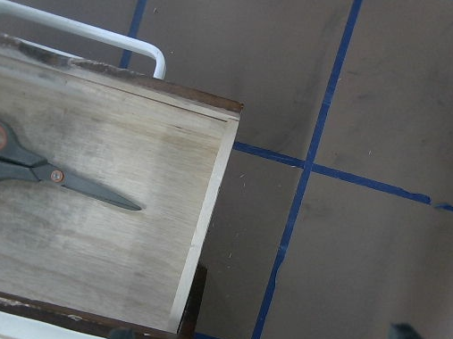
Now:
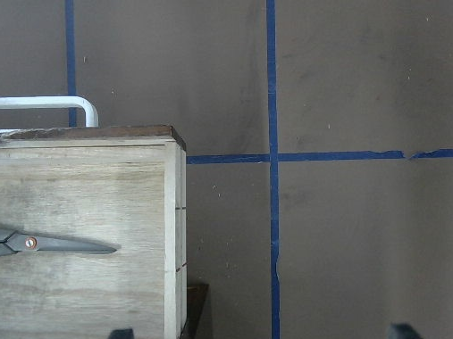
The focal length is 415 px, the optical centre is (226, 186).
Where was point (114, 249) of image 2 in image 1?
[139, 208]
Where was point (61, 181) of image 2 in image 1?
[105, 124]
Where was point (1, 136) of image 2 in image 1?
[69, 60]
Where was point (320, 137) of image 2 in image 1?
[358, 160]
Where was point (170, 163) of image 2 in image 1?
[227, 141]
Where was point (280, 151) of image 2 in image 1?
[316, 161]
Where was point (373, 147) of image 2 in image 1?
[405, 186]
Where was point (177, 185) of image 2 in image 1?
[226, 164]
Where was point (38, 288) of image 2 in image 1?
[50, 223]
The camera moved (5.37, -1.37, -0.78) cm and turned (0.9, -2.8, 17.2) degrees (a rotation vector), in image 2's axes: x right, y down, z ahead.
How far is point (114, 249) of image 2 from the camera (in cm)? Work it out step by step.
Match in image 1: (139, 208)
Lens distortion: small
With the camera's turn undone = (139, 208) rotated by (-0.9, 2.8, -17.2) degrees = (171, 236)
Parallax in x = 171 - 114 = 57 px
Pixels from centre = 171 - 226 = -55 px
Depth = (focal length * move right - pixels from centre * move ahead) / parallax = (415 * 5.37 - (-55) * (-0.78)) / 57 = (2228.55 - 42.9) / 57 = 2185.65 / 57 = 38.3 cm
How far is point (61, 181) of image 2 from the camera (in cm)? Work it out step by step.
Match in image 1: (105, 124)
Lens distortion: small
With the camera's turn undone = (105, 124) rotated by (-0.9, 2.8, -17.2) degrees = (115, 166)
Parallax in x = 115 - 61 = 54 px
Pixels from centre = 115 - 226 = -111 px
Depth = (focal length * move right - pixels from centre * move ahead) / parallax = (415 * 5.37 - (-111) * (-0.78)) / 54 = (2228.55 - 86.58) / 54 = 2141.97 / 54 = 39.7 cm
